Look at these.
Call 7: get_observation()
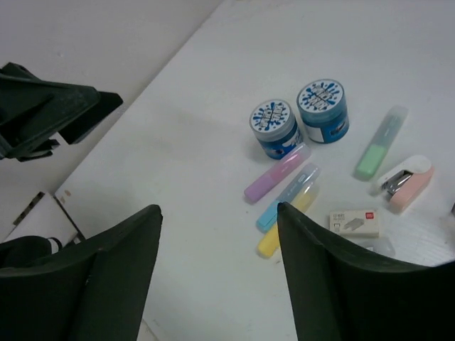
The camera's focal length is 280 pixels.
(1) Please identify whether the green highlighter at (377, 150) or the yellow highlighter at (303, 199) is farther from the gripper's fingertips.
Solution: green highlighter
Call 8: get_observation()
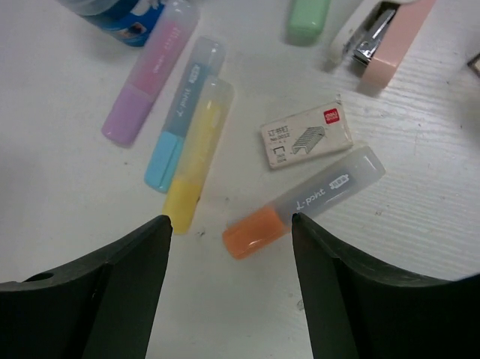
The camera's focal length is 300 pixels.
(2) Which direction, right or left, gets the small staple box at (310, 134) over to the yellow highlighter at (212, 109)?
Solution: left
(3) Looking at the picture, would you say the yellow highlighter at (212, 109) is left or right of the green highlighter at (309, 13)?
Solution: left
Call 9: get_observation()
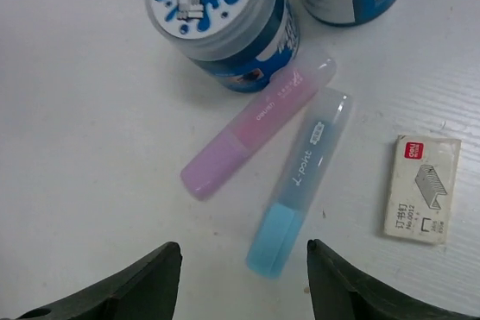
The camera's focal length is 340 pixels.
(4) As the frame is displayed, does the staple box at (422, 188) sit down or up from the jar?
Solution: down
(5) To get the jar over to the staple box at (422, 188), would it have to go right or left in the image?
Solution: right
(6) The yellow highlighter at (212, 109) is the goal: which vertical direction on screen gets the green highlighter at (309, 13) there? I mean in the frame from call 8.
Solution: down
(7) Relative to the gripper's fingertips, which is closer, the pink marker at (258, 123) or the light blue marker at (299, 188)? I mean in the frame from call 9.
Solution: light blue marker
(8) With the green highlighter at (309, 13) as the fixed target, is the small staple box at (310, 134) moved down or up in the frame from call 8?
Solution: up
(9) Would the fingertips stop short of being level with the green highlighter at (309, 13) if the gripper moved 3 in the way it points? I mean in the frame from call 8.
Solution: yep
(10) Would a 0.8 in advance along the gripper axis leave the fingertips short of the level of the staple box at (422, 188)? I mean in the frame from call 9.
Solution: yep
